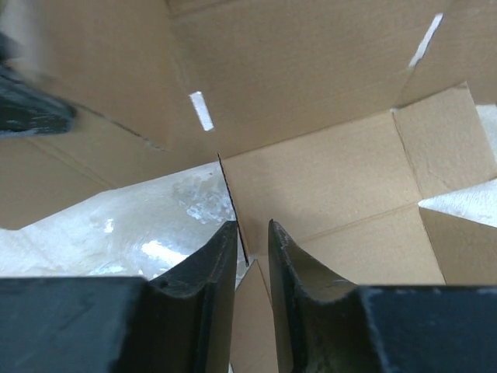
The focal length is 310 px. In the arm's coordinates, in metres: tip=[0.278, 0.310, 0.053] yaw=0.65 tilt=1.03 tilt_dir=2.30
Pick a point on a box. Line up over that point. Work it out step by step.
Box: at (337, 102)
Where the gripper would land: (259, 229)
Error right in the picture ~ 0.043 m
Error up in the picture ~ 0.063 m
Picture right, in the arm's axes = (cos(yaw), sin(yaw)) = (cos(0.65), sin(0.65)) = (0.796, 0.605)
Picture up, in the arm's axes = (-sin(yaw), cos(yaw)) = (-0.605, 0.796)
Move = error right * picture right + error up * picture up = 0.043 * (0.796, 0.605) + 0.063 * (-0.605, 0.796) = (-0.004, 0.076) m
New position = tip + move = (0.278, 0.310) + (-0.004, 0.076) = (0.274, 0.386) m
Distance to move = sqrt((-0.004)**2 + 0.076**2) = 0.076 m
Already lined up (within 0.02 m)? 0.076 >= 0.02, so no
